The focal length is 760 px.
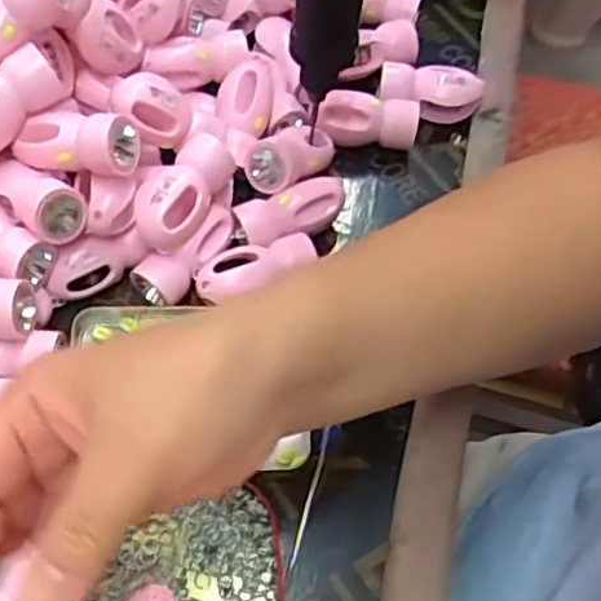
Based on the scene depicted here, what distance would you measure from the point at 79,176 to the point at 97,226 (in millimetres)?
29

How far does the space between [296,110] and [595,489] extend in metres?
0.282

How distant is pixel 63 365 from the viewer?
255 millimetres

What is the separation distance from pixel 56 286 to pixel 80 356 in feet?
0.551

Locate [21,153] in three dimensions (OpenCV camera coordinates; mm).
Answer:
(-146, -75, 401)

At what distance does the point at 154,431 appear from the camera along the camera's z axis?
0.229 m

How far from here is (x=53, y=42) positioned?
1.398ft

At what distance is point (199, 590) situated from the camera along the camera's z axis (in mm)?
352

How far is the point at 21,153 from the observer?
401 mm

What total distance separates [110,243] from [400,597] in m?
0.239

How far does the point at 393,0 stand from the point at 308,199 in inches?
7.43

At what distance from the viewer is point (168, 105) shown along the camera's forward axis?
16.88 inches

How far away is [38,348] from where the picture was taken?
391mm

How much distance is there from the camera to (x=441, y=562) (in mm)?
363

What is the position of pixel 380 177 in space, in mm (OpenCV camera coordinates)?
(50, -76, 499)

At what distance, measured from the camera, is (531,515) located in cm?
42.3

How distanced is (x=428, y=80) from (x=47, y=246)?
0.268 metres

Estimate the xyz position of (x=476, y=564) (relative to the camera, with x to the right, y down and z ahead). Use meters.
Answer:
(0.099, 0.151, 0.423)
